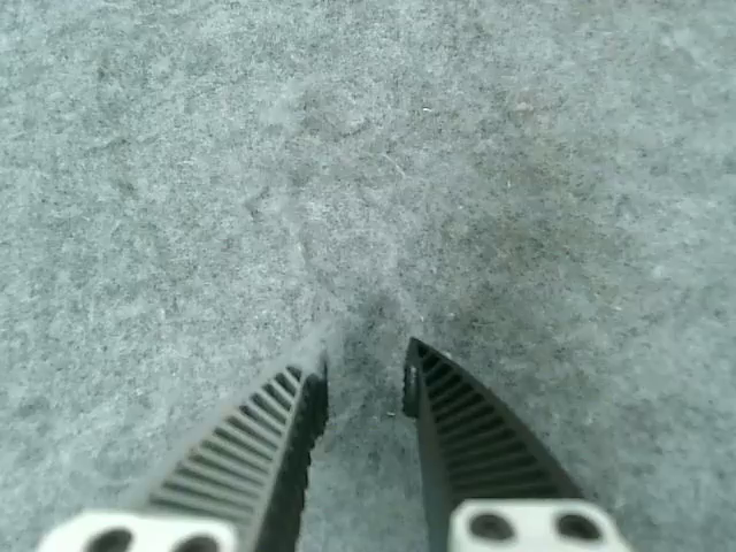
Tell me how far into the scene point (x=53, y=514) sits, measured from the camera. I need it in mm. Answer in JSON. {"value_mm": 149}
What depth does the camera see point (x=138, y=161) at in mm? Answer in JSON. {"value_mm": 181}
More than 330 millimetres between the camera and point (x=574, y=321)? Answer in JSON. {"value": false}
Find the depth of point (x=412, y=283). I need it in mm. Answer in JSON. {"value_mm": 166}
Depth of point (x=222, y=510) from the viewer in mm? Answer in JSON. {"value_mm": 77}
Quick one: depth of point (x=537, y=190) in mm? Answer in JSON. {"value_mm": 175}
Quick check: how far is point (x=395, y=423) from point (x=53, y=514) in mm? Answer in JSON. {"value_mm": 102}
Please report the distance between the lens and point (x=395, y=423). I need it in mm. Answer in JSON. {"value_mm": 154}
